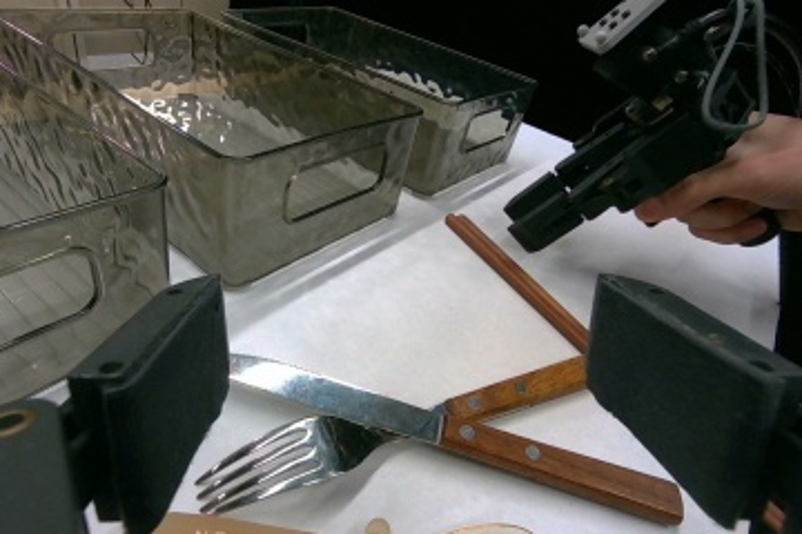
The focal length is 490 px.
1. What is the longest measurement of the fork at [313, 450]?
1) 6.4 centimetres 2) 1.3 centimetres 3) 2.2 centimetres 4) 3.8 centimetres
1)
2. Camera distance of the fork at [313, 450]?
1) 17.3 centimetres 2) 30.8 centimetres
1)
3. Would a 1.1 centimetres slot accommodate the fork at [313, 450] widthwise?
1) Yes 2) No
2)
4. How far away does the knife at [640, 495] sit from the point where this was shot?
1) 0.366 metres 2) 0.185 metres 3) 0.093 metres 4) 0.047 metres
2)
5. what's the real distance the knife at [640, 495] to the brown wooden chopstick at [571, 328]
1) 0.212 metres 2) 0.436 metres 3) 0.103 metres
3)
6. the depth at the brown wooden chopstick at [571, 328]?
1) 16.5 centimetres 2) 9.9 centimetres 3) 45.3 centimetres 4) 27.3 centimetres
4)
